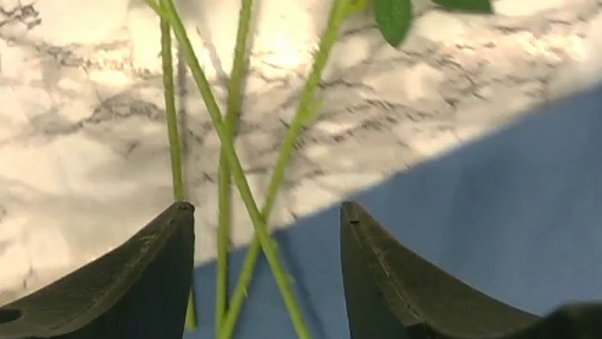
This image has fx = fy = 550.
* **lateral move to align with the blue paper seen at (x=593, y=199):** right 146 millimetres
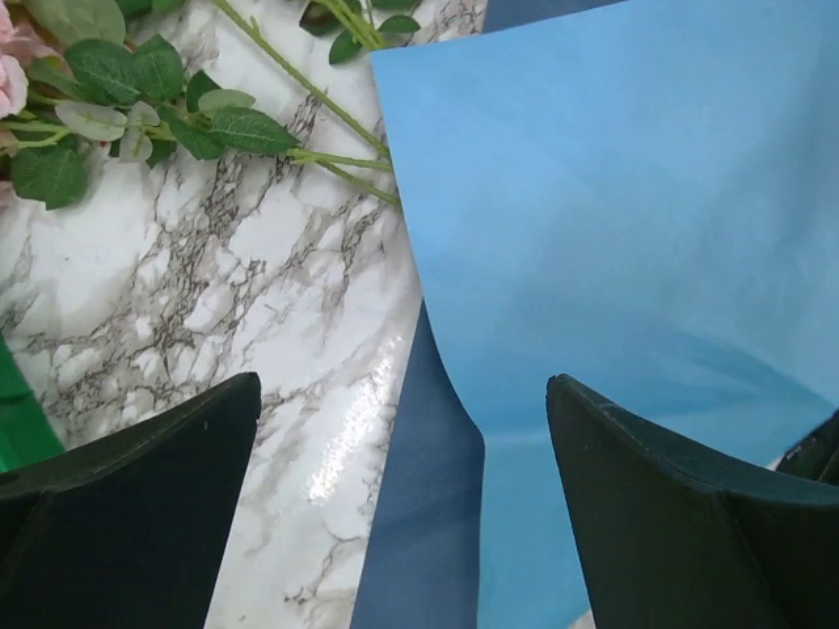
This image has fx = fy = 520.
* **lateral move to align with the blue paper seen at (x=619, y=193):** right 134 millimetres
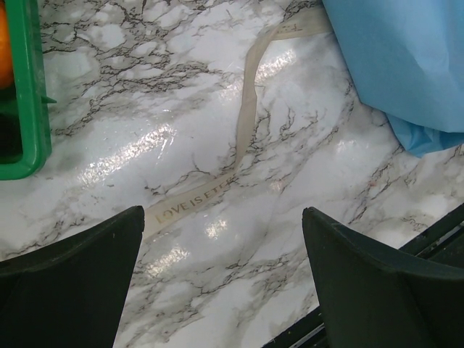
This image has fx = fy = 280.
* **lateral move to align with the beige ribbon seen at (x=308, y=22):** right 87 millimetres
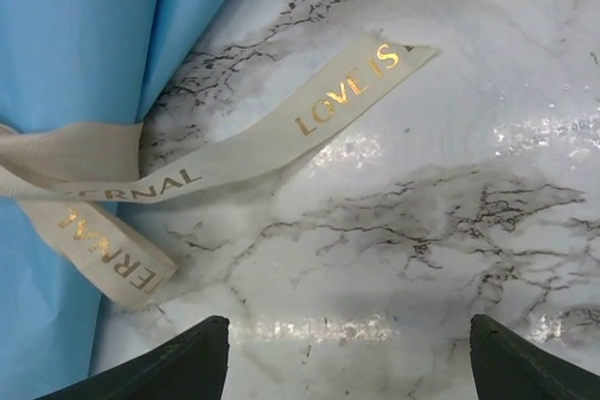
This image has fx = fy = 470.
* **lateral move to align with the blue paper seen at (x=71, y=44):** left 96 millimetres
